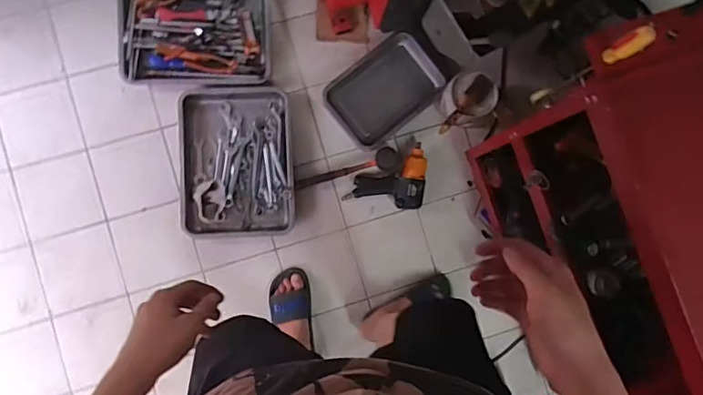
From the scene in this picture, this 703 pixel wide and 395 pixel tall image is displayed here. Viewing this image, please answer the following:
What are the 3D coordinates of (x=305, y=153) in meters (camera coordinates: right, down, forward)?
(-0.124, -0.119, 1.386)

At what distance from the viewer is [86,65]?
1.40m

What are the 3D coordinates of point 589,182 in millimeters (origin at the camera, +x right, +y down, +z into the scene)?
(481, -30, 1039)

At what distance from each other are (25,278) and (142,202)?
35.0cm

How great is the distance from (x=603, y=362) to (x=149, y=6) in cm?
137.6

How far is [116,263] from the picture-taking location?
136.1 centimetres

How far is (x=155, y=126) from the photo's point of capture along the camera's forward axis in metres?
1.38

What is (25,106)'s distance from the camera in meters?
1.39

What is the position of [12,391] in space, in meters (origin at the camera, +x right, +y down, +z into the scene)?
(-0.874, 0.501, 1.325)

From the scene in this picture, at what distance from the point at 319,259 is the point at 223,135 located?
1.389 ft

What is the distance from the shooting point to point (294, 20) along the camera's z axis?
1.42 meters

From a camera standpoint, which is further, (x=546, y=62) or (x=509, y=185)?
(x=546, y=62)

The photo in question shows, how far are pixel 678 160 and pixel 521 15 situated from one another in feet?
1.57

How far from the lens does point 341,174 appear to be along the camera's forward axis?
1.40 meters

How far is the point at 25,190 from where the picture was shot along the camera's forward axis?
1.36m

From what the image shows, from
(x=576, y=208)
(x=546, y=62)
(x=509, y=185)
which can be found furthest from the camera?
(x=546, y=62)

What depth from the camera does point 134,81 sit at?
137.4cm

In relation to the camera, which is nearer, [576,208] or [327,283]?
[576,208]

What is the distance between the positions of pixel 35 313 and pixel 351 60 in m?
1.07

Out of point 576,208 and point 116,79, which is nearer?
point 576,208

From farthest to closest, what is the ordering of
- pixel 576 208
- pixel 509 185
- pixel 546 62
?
pixel 546 62 > pixel 509 185 > pixel 576 208

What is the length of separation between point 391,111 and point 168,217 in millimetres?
660

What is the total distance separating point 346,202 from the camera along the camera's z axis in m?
1.40
